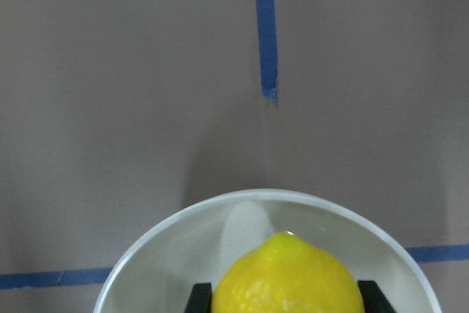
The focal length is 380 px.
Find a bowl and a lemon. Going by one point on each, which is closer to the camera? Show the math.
Bowl: at (191, 249), depth ≈ 20.3 cm
Lemon: at (287, 303), depth ≈ 12.6 cm
Depths: 12.6 < 20.3
Closer to the camera: lemon
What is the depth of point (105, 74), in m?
0.209
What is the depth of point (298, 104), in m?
0.208
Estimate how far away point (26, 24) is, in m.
0.206
